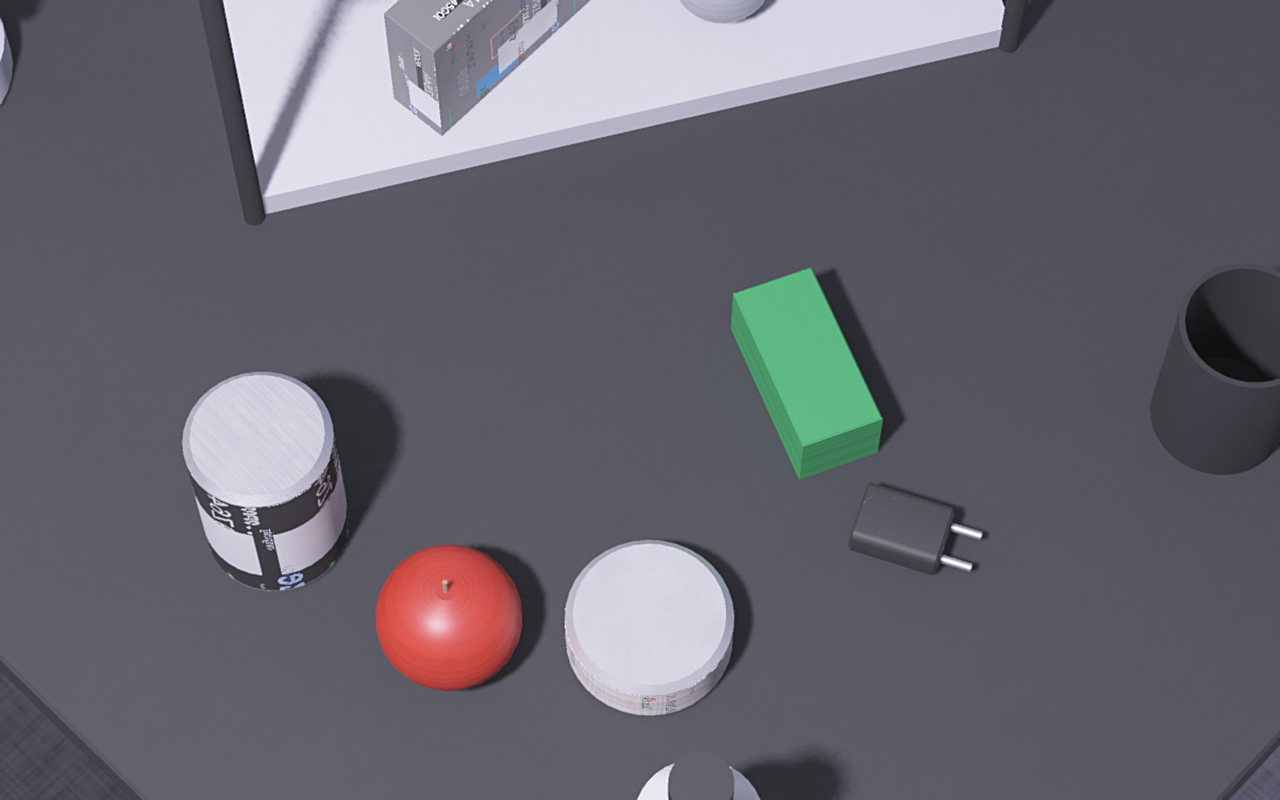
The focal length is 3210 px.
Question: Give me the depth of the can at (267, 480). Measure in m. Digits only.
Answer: 1.56

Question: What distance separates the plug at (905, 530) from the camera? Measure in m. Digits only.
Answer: 1.65

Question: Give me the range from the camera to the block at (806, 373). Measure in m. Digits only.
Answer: 1.67

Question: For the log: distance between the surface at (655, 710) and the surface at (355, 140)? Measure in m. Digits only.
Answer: 0.37

